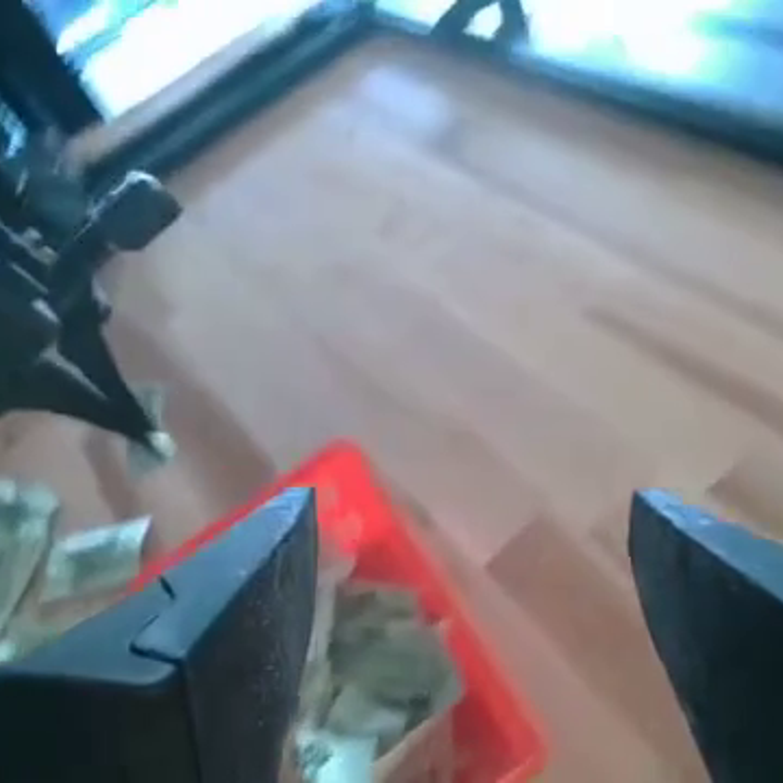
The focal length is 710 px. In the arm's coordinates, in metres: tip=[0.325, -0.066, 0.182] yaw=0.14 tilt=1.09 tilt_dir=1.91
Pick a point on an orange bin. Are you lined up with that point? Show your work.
Orange bin: pixel (499, 740)
Where the gripper would land if it went straight down: (637, 774)
Offset right in the image ~ -0.048 m
Offset up in the image ~ 0.014 m
Image right, in the arm's axes = (cos(yaw), sin(yaw)) = (cos(0.14), sin(0.14)) = (0.990, 0.140)
Image up, in the arm's axes = (-sin(yaw), cos(yaw)) = (-0.140, 0.990)
Move = offset right * image right + offset up * image up = -0.048 * (0.990, 0.140) + 0.014 * (-0.140, 0.990) = (-0.049, 0.007) m
Goal = tip + move = (0.325, -0.066) + (-0.049, 0.007) = (0.276, -0.059) m
Length of the move = sqrt((-0.049)**2 + 0.007**2) = 0.049 m
Lined up (within 0.02 m)? 0.049 >= 0.02, so no
